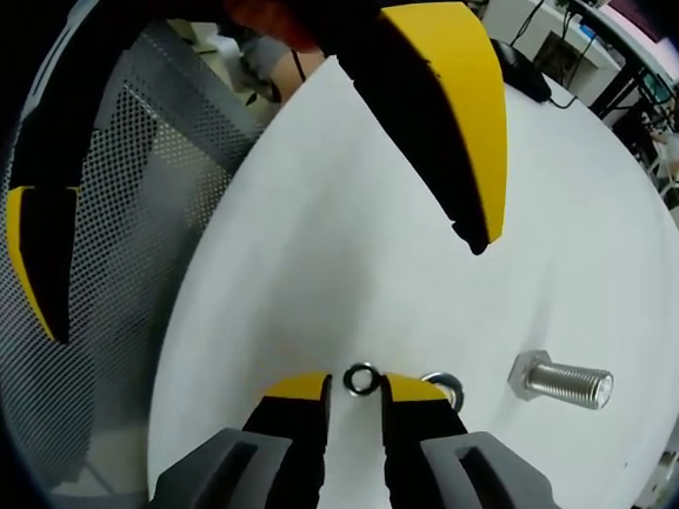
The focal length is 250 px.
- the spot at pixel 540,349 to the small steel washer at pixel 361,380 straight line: 12 cm
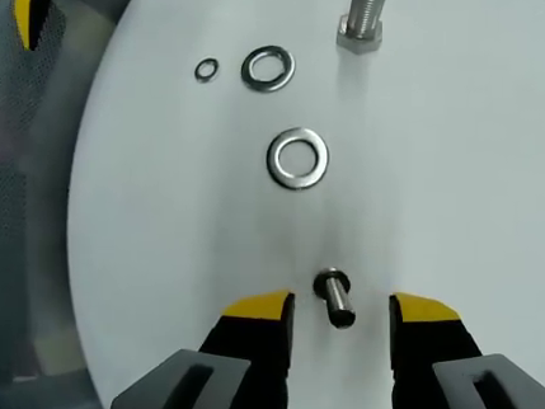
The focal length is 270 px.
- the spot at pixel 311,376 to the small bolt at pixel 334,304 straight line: 9 cm
